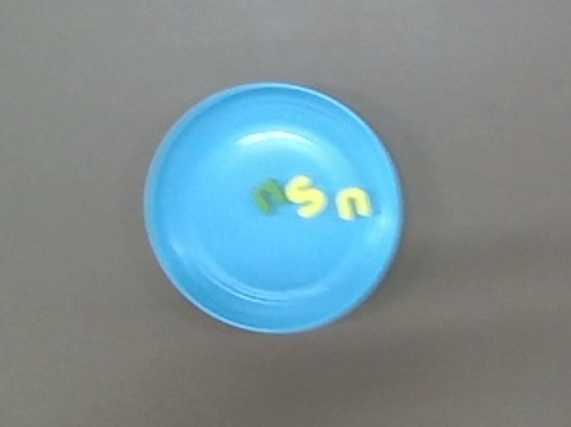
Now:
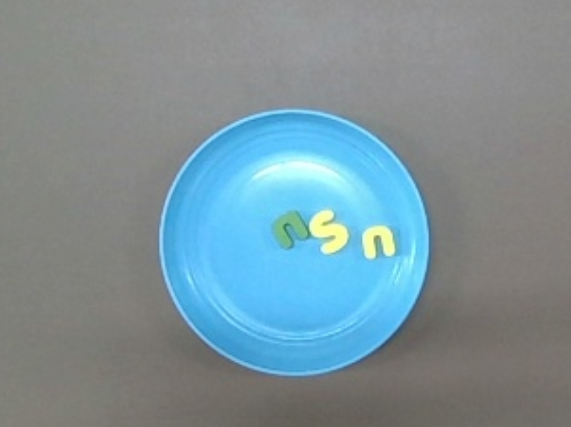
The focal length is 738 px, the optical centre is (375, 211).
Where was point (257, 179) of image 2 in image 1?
[234, 150]
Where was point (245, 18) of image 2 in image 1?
out of view
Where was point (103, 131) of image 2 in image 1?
[85, 114]
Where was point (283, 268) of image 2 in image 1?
[265, 233]
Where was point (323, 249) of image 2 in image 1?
[301, 213]
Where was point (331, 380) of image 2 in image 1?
[317, 335]
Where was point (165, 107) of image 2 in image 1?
[142, 87]
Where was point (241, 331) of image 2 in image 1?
[230, 294]
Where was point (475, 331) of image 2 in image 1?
[450, 281]
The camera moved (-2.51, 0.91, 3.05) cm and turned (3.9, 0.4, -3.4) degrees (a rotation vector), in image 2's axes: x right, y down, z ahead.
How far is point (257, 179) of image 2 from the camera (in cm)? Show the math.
Match in image 1: (234, 150)
Lens distortion: small
Without the rotation = (234, 150) rotated by (-3.9, -0.4, 3.4) degrees = (232, 192)
Shift in x = 232 − 257 = -25 px
Pixels from centre = 232 − 375 = -143 px
Depth = (focal length × move right − pixels from centre × move ahead) ÷ shift = (738 × (-2.51) − (-143) × 3.05) ÷ (-25) = (-1852.38 − (-436.15)) ÷ (-25) = -1416.23 ÷ (-25) = 56.6 cm
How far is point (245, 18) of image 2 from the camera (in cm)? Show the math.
Match in image 1: out of view, so can't triangulate
Depth ≈ 55.1 cm
